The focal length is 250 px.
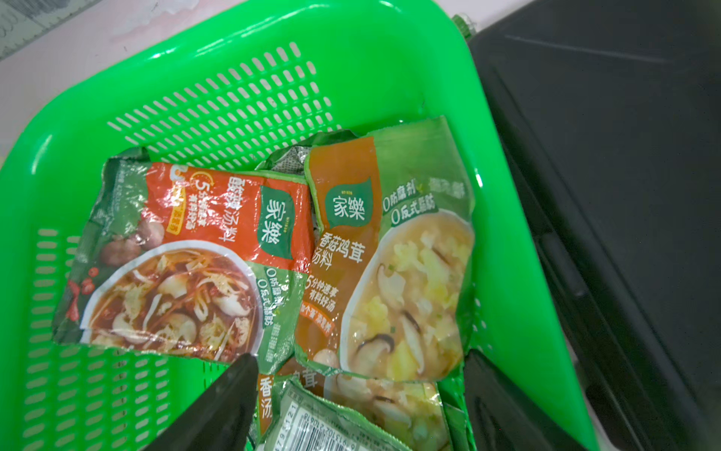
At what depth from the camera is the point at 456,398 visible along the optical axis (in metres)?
0.15

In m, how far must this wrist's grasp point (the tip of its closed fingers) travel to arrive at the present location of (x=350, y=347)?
0.03

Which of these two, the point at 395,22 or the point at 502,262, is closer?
the point at 502,262

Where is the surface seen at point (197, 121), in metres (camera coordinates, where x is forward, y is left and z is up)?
(0.161, 0.102, 0.059)

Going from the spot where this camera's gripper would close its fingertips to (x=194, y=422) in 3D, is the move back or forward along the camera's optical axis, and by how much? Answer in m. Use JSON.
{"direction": "back", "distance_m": 0.032}

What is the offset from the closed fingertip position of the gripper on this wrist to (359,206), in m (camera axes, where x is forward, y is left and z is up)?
(0.045, -0.001, 0.058)

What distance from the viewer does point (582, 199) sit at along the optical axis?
0.11 metres

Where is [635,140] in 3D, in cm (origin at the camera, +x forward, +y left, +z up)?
(10.6, -11.7, 3.1)

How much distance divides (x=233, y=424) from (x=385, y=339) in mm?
65

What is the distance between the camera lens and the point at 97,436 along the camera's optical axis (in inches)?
6.08

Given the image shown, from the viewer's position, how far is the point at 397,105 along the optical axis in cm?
15.4

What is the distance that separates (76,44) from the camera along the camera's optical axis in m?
0.32

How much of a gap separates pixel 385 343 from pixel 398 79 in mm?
126

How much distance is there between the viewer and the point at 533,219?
0.396 ft

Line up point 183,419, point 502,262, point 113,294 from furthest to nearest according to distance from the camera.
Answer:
point 113,294 → point 502,262 → point 183,419

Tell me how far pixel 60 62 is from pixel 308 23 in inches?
16.56

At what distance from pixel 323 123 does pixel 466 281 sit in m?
0.13

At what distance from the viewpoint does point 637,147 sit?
105 millimetres

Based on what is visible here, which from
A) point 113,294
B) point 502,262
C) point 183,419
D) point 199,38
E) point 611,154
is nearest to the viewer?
point 183,419

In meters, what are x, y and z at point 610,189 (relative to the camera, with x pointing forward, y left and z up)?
(0.105, -0.106, 0.012)

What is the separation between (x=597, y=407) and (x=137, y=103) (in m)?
0.29

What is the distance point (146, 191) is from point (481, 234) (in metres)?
0.20

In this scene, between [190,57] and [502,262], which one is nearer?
[502,262]

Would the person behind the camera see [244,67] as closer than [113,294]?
Yes

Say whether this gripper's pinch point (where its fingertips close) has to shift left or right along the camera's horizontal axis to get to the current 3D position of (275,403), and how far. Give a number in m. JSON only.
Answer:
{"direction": "left", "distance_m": 0.053}

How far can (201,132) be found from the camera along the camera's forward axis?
16.8 cm

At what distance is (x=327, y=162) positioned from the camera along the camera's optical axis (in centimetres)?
15.3
